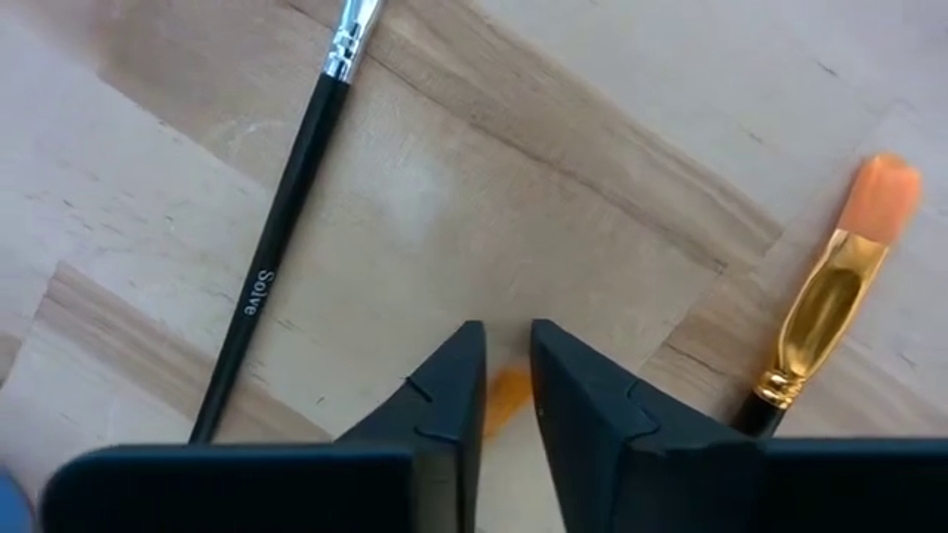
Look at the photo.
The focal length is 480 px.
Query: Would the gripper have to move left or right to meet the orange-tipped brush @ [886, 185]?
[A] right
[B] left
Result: A
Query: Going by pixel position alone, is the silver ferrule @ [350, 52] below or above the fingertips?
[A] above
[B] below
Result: A
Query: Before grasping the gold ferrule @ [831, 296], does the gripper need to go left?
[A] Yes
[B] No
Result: B
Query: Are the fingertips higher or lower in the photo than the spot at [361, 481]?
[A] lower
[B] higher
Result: B
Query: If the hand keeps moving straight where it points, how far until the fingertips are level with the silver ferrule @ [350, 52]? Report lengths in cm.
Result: 1.2 cm
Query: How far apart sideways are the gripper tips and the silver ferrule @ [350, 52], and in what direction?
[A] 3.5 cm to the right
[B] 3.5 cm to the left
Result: B
